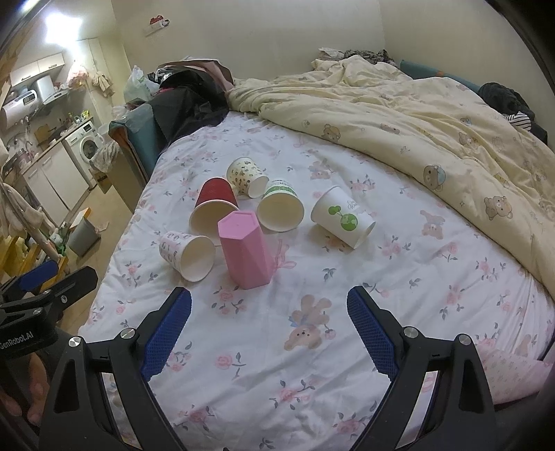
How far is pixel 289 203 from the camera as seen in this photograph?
0.327m

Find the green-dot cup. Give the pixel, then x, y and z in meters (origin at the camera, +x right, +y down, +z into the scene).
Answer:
(342,217), at (0.104, -0.019, 0.289)

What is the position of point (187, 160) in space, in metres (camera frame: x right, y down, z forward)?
(-0.243, -0.209, 0.582)

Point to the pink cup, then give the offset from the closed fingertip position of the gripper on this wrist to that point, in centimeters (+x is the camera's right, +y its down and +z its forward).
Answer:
[246, 253], offset (-2.7, -0.9, 12.1)

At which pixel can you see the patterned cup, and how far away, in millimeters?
(187, 255), 288 millimeters

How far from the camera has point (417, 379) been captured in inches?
1.70

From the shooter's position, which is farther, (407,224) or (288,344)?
(407,224)

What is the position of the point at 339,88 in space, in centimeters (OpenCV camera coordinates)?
(29.9, -60.4, 72.4)

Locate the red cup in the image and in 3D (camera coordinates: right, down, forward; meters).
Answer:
(213,210), at (-0.084, -0.031, 0.320)

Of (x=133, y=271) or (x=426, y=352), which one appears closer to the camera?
(x=426, y=352)

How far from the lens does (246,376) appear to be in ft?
0.660

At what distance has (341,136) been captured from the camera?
18.86 inches

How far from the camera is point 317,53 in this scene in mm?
1155

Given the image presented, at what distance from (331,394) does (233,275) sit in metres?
0.200

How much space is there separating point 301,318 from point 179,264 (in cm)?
17.6

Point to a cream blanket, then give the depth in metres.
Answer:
(416,115), 0.484 metres

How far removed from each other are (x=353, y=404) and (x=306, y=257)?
215 millimetres

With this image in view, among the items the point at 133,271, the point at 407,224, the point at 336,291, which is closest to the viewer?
the point at 336,291

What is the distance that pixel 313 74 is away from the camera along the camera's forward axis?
3.293 feet

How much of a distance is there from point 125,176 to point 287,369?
99.7cm

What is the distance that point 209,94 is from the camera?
1012 mm

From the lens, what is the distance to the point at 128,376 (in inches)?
1.82
